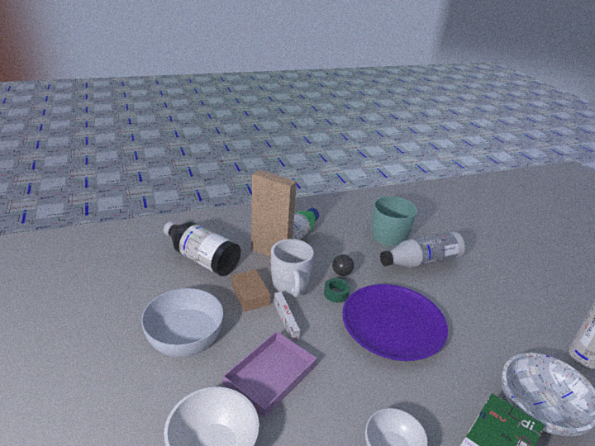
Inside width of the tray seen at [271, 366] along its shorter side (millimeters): 80 millimeters
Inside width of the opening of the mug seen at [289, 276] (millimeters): 67 millimeters
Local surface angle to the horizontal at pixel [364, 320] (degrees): 1°
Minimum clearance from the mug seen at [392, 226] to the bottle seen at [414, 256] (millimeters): 30 millimeters
